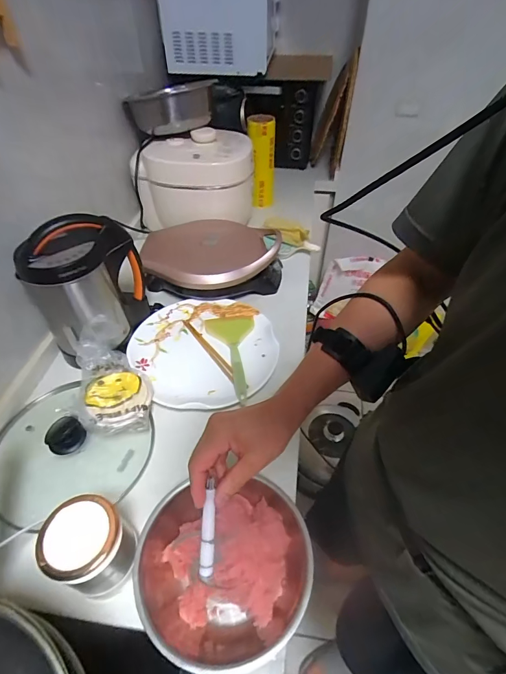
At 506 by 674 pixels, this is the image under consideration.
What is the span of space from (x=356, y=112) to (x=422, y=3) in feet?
1.13

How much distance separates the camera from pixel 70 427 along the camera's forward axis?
0.61 meters

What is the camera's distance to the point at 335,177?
4.938 feet

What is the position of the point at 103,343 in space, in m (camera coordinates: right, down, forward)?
(-0.298, 0.012, 0.720)

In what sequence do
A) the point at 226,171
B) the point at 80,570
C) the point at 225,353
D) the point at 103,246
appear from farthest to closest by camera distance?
the point at 226,171
the point at 225,353
the point at 103,246
the point at 80,570

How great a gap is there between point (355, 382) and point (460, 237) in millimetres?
182

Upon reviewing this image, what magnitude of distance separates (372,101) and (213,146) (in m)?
0.67

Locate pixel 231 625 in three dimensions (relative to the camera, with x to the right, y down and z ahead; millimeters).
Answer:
(-28, 380, 474)

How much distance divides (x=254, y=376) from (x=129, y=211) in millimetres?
810

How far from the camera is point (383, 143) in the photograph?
1.46 m

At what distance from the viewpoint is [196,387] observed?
2.392 feet

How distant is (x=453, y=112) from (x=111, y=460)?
5.782ft

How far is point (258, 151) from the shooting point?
1.22m

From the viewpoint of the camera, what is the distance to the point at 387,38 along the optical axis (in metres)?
1.19

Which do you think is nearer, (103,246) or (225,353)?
(103,246)

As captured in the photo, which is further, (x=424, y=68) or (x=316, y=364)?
(x=424, y=68)

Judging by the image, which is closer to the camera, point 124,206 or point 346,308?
point 346,308

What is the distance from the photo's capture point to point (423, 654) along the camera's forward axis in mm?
395

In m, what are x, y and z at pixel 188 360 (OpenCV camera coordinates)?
(-0.143, 0.052, 0.794)

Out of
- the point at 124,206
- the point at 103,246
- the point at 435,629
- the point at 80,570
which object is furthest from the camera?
the point at 124,206

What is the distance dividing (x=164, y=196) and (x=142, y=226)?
15.3 cm

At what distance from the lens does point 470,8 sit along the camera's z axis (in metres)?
1.26

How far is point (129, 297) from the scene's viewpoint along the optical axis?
0.82 metres
